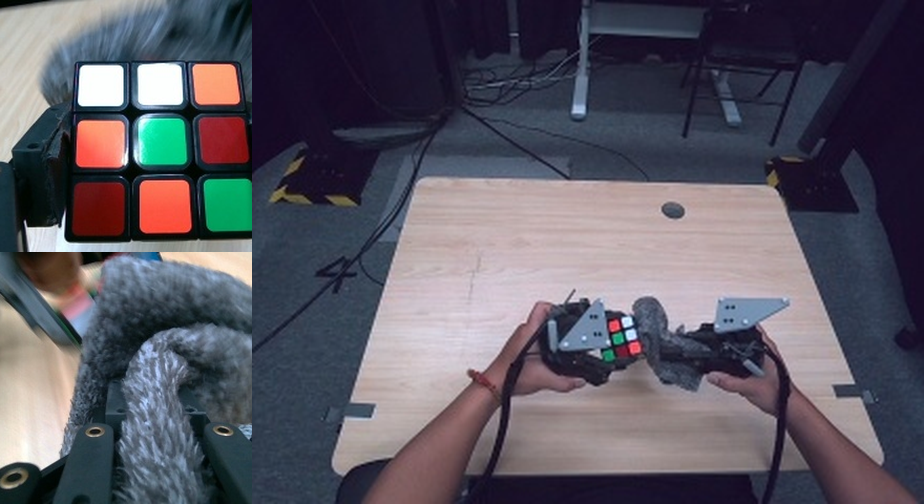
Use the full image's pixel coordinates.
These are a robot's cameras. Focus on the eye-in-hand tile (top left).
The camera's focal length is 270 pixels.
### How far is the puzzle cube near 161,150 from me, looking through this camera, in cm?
around 8.9 cm

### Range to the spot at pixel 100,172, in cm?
around 8.8 cm

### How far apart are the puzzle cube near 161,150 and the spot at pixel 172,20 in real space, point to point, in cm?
around 6.9 cm

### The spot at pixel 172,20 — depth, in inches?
around 5.0 in

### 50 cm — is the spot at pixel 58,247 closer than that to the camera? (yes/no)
yes

